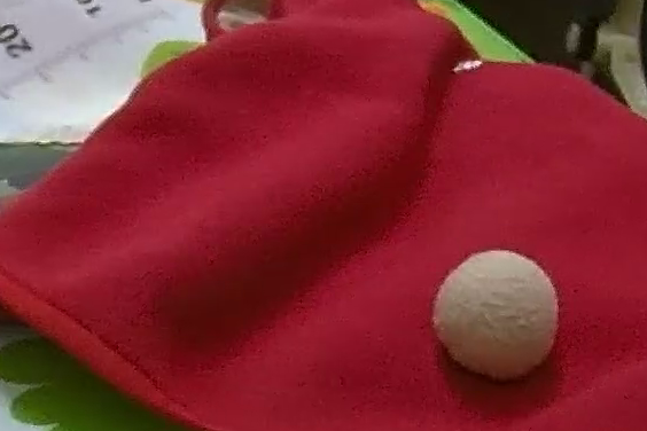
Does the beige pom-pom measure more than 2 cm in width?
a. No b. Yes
b
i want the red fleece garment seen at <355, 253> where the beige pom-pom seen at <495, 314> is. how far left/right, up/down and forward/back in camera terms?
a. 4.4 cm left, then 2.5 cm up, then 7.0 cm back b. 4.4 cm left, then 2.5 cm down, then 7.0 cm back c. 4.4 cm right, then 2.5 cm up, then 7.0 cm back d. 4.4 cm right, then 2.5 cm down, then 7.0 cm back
d
